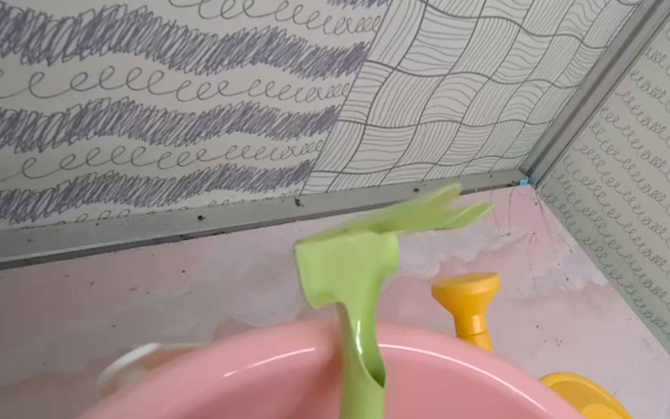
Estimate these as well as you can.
- Using depth, how far is the spot at pixel (357,199) from the spot at pixel (5,72) in mm? Roughly is fine.
- 294 mm
- distance from camera to the spot at pixel (148,297) in mm? Roughly is fine.
- 373 mm
- Let me know the depth of the spot at pixel (96,227). [mm] Roughly is fine.
- 416 mm
- How far from the camera would you say the spot at pixel (357,199) is in mm? Roughly is fine.
- 549 mm
- how much farther is the spot at pixel (325,97) compared to the spot at pixel (494,416)
[mm] Roughly is fine.
- 265 mm
